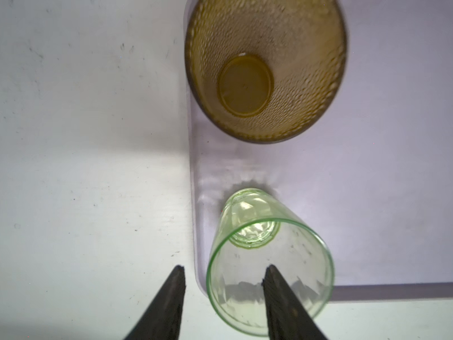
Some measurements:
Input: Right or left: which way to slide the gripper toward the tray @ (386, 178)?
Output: right
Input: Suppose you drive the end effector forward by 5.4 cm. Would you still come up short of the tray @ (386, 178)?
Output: yes
